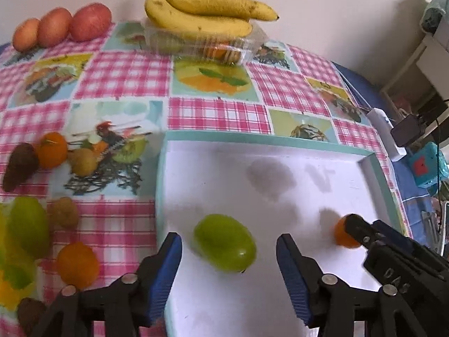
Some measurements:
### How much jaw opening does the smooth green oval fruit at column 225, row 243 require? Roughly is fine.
5 cm.

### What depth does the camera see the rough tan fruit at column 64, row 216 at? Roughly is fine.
14 cm.

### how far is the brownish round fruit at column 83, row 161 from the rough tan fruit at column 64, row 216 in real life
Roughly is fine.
5 cm.

